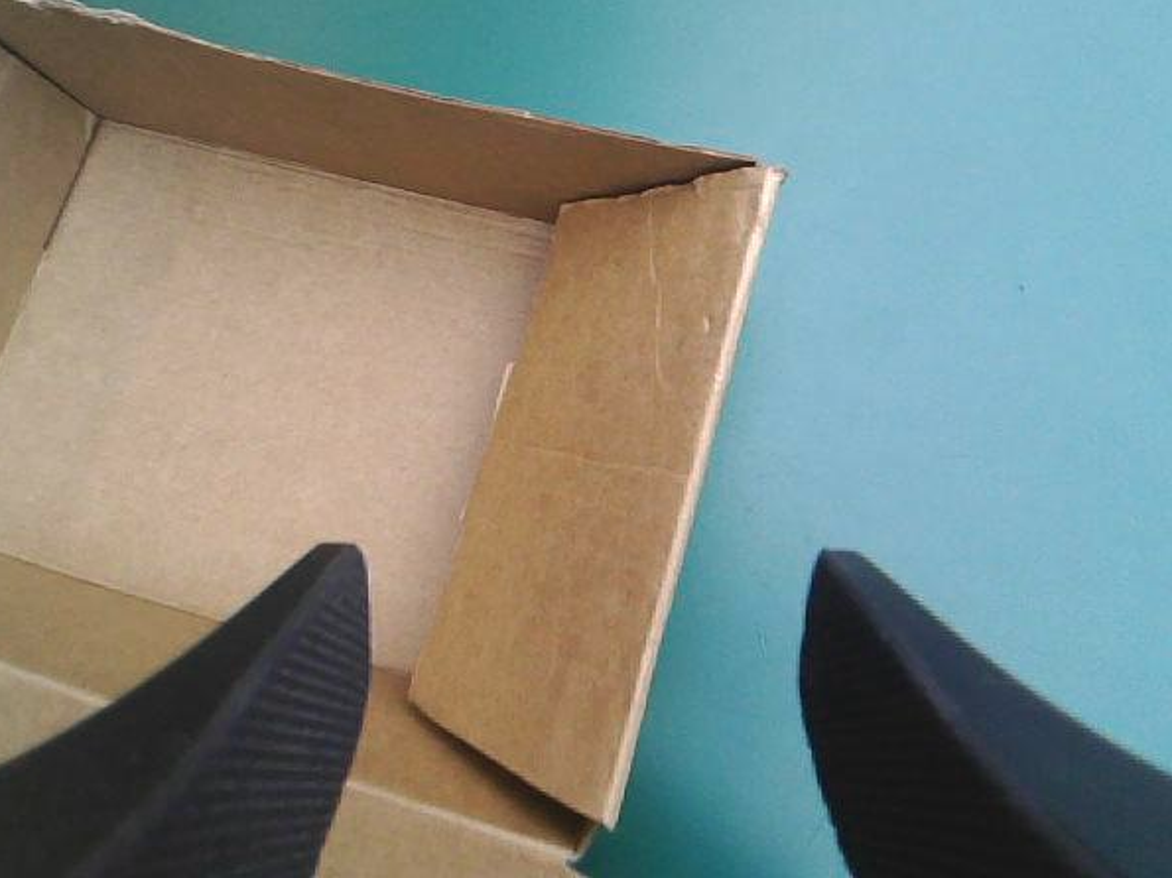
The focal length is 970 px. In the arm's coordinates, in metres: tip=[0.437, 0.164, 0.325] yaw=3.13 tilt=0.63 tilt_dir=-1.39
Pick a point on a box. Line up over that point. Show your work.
Box: pixel (276, 308)
Where the gripper would land: (644, 615)
Gap right in the image: about -0.149 m
Gap up in the image: about 0.114 m
Image right, in the arm's axes = (cos(yaw), sin(yaw)) = (cos(3.13), sin(3.13)) = (-1.000, 0.012)
Image up, in the arm's axes = (-sin(yaw), cos(yaw)) = (-0.012, -1.000)
Move = gap right * image right + gap up * image up = -0.149 * (-1.000, 0.012) + 0.114 * (-0.012, -1.000) = (0.148, -0.116) m
Goal = tip + move = (0.437, 0.164) + (0.148, -0.116) = (0.585, 0.048) m
Length of the move = sqrt(0.148^2 + (-0.116)^2) = 0.188 m
Lined up before the move (within 0.02 m)? 0.188 >= 0.02, so no
